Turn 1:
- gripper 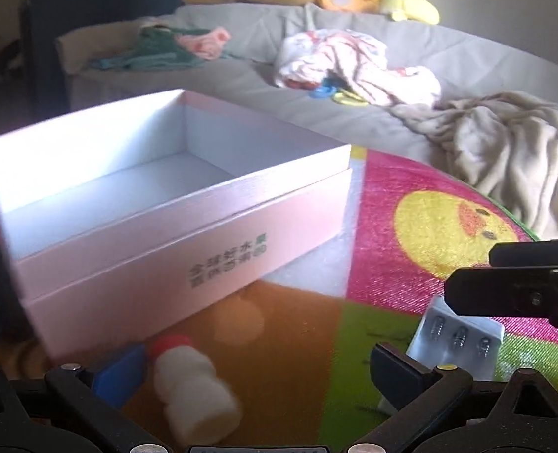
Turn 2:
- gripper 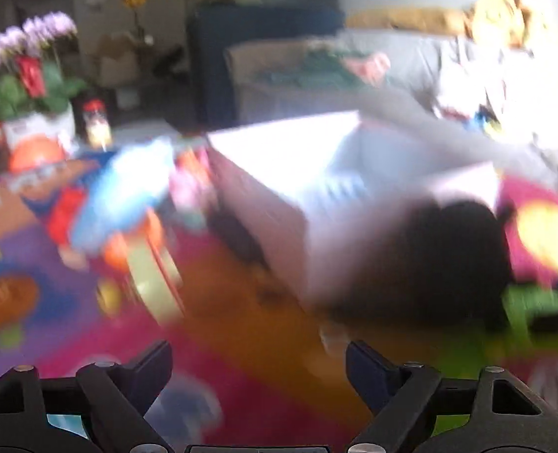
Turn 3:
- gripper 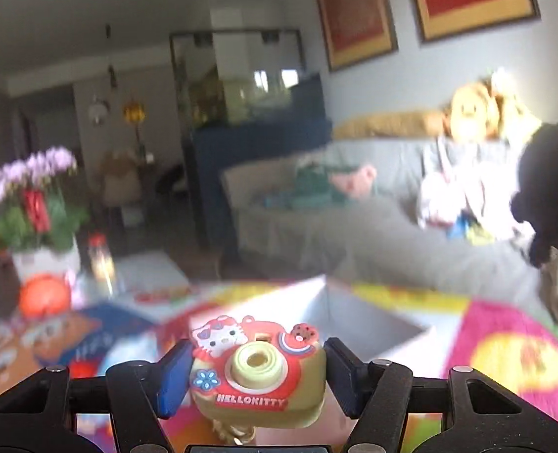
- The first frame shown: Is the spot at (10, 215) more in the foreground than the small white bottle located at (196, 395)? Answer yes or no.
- no
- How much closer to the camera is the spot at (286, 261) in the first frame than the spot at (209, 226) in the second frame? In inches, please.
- 4.4 inches
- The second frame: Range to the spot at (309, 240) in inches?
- 8.7 inches
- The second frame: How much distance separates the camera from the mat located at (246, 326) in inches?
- 9.1 inches
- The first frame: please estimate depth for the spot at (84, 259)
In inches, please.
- 4.9 inches
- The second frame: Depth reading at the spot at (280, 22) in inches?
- 80.5 inches
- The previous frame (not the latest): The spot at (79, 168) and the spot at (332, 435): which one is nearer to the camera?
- the spot at (332, 435)
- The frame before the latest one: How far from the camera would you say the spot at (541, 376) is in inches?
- 6.9 inches
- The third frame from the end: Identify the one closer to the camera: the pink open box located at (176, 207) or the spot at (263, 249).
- the pink open box located at (176, 207)
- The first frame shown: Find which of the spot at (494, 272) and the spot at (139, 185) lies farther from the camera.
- the spot at (139, 185)
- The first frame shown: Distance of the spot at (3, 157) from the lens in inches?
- 8.5 inches
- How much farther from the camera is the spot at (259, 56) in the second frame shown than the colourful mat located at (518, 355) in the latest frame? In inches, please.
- 61.7 inches
